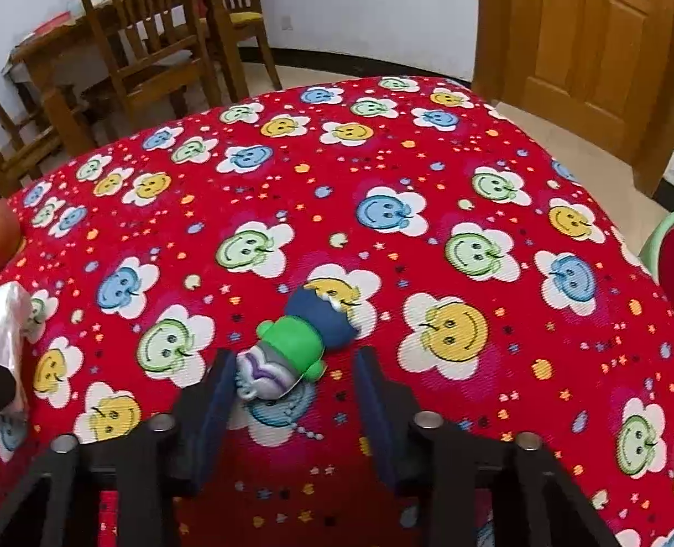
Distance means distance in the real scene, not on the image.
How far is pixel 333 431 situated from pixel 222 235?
11.3cm

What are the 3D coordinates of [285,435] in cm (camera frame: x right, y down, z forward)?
(-1.7, 5.7, 10.9)

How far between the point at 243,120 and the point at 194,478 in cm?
25.8

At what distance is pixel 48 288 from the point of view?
6.16 inches

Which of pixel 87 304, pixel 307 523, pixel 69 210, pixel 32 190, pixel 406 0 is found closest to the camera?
pixel 307 523

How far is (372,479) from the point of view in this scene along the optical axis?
98 millimetres

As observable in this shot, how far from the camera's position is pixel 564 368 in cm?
11.4

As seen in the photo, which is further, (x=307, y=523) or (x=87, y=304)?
(x=87, y=304)

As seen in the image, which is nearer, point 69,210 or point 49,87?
point 69,210

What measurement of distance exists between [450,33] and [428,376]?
1613 millimetres

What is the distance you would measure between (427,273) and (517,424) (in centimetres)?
7.5

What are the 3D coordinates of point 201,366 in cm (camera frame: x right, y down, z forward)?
(-5.3, 3.7, 12.6)

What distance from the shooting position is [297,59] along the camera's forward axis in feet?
5.822

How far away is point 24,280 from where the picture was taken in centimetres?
16.2

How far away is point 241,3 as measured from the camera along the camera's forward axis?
1.229 meters

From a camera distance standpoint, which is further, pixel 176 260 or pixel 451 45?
pixel 451 45

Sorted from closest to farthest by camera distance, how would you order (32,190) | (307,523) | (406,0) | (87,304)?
(307,523)
(87,304)
(32,190)
(406,0)

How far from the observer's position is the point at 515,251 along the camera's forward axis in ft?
0.498

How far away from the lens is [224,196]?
190 mm

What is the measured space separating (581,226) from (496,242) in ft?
0.212

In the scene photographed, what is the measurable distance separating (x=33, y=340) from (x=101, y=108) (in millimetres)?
1174

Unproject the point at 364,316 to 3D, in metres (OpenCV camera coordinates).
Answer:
(0.011, 0.017, 0.136)

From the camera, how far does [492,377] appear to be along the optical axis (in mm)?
116
